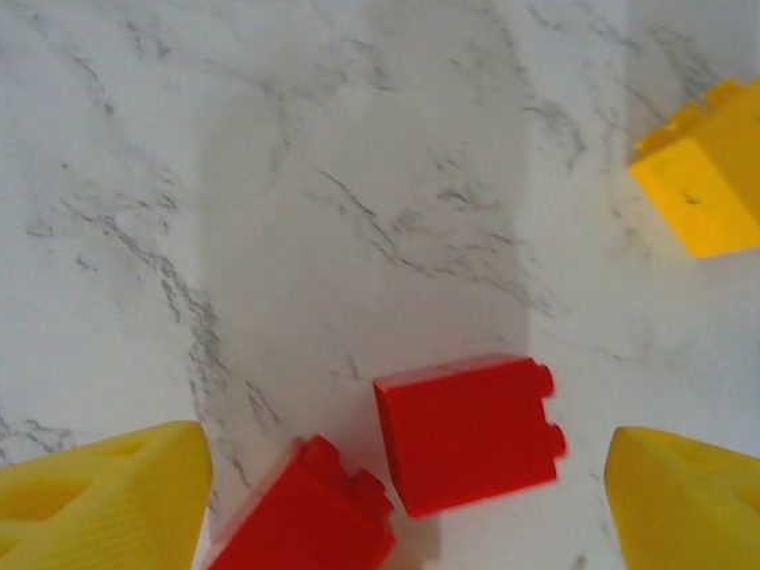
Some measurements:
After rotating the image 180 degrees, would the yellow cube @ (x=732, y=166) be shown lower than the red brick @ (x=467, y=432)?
yes
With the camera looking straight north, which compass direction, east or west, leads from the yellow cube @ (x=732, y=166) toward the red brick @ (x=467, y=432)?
west
